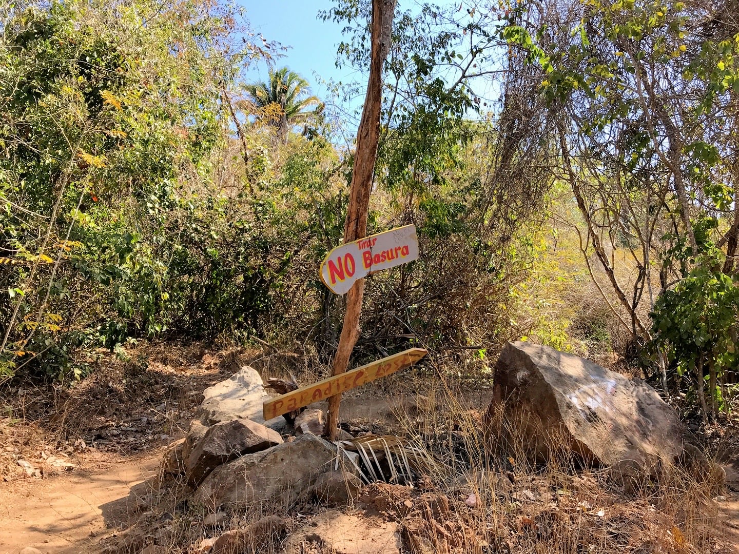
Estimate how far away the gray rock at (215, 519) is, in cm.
290.8
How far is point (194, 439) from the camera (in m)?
3.717
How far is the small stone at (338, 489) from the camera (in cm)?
309.6
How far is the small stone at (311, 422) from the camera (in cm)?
409.8
